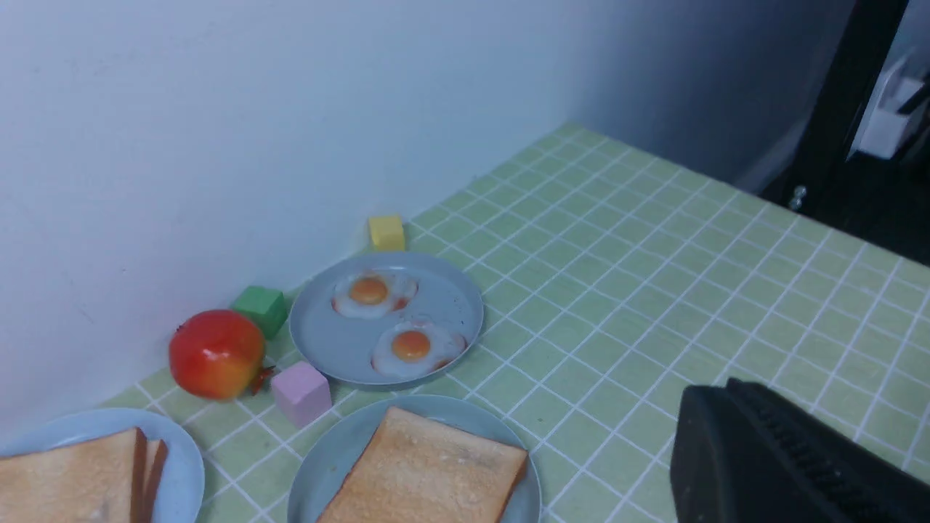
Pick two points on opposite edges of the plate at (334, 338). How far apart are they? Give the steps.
Physical size ≈ 18.5 cm
Edges: (290, 321), (482, 321)
Size in the image = 482 - 290 = 192 px
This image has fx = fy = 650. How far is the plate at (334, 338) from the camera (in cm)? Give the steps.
Distance from the camera = focal length * physical size / size in the image = 650 * 18.5 / 192 = 62.6 cm
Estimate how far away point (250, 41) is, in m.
0.529
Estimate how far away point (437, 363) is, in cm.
59.9
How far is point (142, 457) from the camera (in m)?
0.494
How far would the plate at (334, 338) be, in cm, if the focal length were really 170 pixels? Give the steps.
Distance from the camera = focal length * physical size / size in the image = 170 * 18.5 / 192 = 16.4 cm
